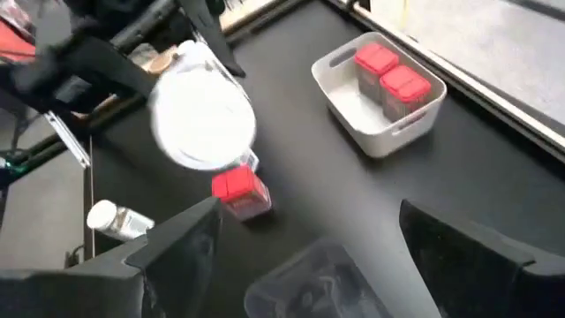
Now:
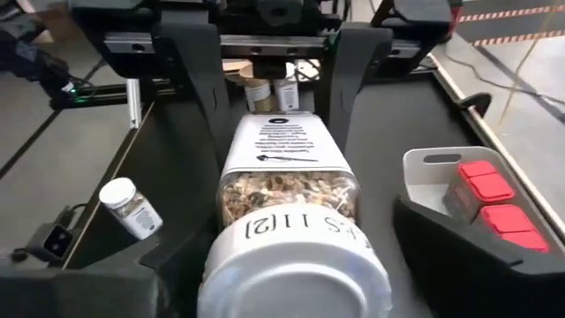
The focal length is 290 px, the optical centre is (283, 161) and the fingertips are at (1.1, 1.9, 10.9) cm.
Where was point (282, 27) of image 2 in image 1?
[137, 6]
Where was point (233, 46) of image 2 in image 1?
[124, 41]
